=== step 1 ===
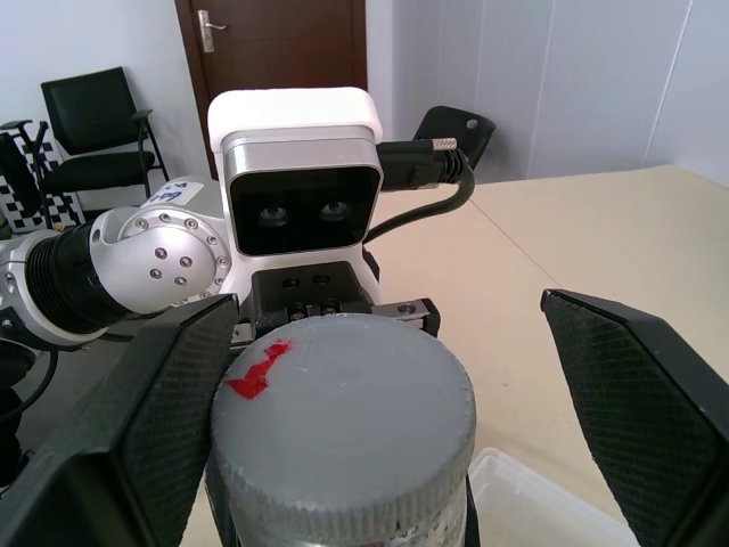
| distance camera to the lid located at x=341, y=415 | 7.6 centimeters |
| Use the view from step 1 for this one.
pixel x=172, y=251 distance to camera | 21.2 centimeters |
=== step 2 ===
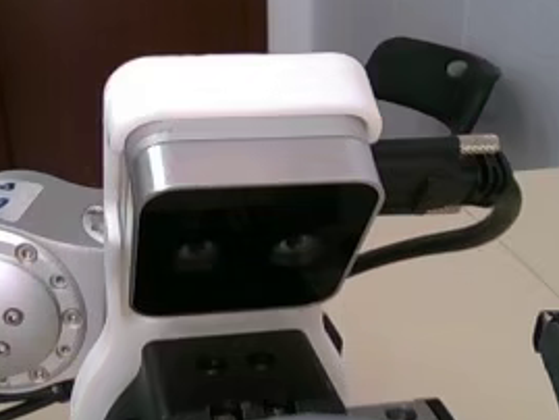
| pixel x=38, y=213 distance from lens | 23.1 centimeters |
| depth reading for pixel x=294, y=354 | 16.3 centimeters |
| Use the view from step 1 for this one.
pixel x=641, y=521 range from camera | 6.9 centimeters |
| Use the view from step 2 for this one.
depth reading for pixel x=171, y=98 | 13.4 centimeters |
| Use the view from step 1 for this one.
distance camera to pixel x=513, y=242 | 52.6 centimeters |
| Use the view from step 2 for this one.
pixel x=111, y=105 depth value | 13.8 centimeters |
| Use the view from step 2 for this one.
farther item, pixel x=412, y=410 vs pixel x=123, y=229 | pixel x=412, y=410 |
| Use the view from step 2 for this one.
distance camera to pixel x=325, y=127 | 13.9 centimeters |
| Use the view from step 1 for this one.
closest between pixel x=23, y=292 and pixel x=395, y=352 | pixel x=395, y=352 |
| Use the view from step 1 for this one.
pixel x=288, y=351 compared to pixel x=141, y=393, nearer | pixel x=141, y=393 |
